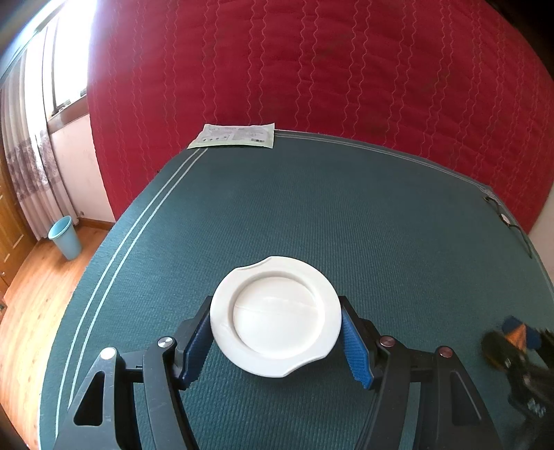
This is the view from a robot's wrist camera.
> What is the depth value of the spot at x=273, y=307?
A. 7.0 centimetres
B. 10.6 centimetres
B.
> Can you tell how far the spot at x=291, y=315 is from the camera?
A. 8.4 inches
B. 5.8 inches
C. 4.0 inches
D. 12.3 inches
C.
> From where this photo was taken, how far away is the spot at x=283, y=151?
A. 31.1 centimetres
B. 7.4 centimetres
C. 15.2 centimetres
A.
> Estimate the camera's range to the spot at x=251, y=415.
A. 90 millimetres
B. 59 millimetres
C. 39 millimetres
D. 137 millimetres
A.
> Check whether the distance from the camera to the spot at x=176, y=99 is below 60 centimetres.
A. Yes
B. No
A.
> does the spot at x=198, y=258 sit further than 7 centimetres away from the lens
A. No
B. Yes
B.
